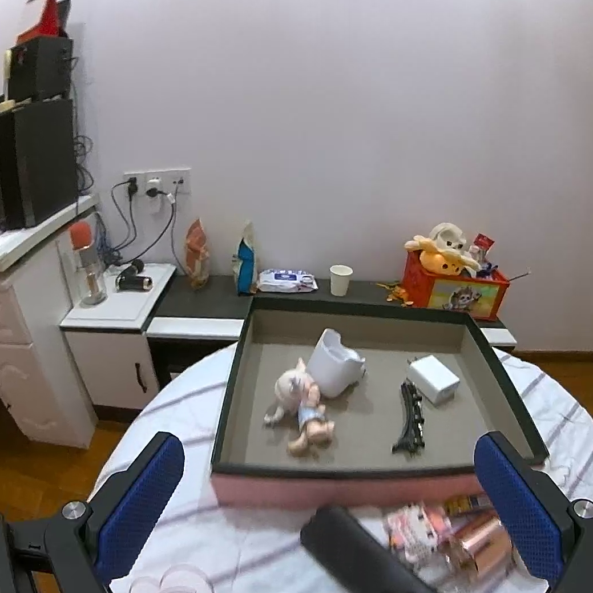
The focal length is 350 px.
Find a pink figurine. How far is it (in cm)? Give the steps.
Position in the image: (298, 394)
Edge pixels: (277, 380), (315, 445)
Apparent span = sqrt((315 - 277)^2 + (445 - 380)^2) = 75 px
Physical span ≈ 7.0 cm
Distance from the camera = focal length * physical span / apparent span = 350 * 7.0 / 75 = 32.7 cm
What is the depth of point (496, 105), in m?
0.957
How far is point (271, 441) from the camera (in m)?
0.314
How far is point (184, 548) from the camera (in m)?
0.216
